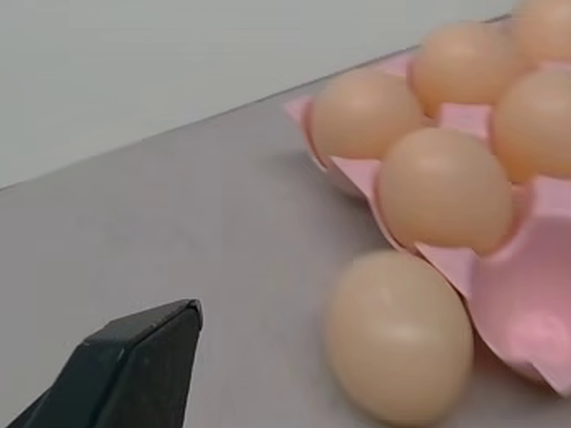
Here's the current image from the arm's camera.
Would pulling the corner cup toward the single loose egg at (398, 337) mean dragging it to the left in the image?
Yes
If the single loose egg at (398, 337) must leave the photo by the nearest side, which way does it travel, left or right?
Right
